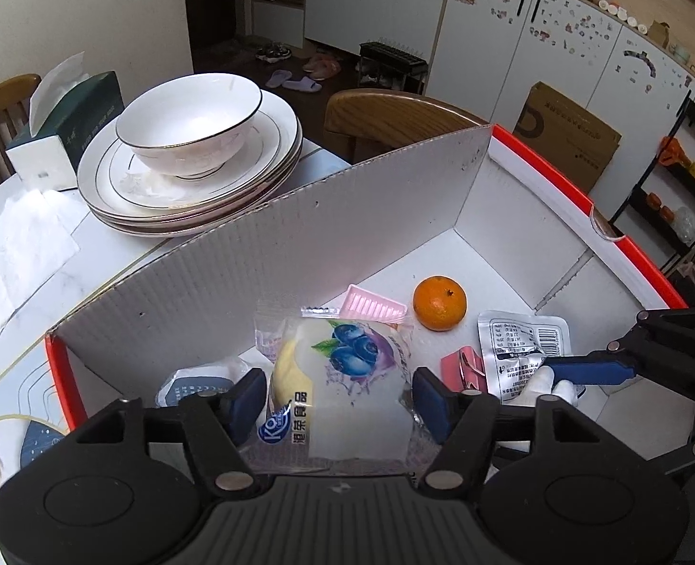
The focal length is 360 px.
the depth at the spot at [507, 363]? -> 21.2 centimetres
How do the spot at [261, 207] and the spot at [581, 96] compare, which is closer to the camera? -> the spot at [261, 207]
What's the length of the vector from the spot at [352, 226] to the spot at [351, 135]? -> 28.6 centimetres
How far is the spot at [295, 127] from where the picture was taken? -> 28.0 centimetres
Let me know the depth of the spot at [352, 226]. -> 20.1 centimetres
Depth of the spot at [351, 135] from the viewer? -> 43.8 centimetres
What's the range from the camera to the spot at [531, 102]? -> 124.4 centimetres
